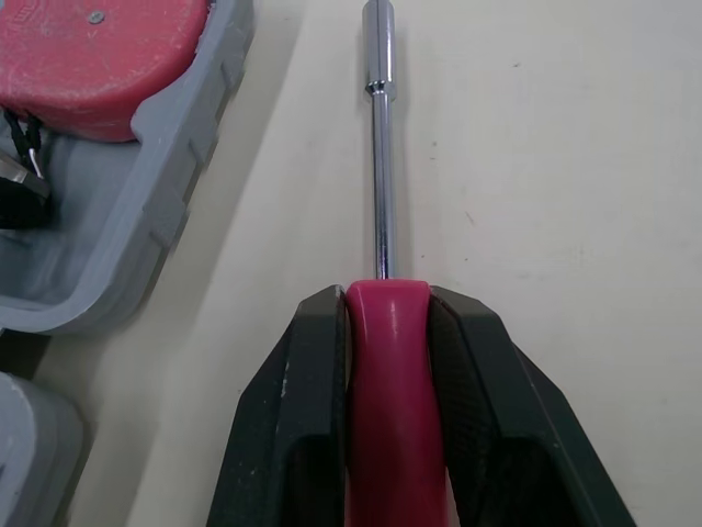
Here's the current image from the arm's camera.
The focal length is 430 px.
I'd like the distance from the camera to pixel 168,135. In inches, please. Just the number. 4.0
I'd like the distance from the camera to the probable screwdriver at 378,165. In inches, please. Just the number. 4.4
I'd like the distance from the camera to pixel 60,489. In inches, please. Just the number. 3.3
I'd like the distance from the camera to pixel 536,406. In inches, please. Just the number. 2.4
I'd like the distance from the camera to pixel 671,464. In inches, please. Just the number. 3.4
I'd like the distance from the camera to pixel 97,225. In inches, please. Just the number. 4.4
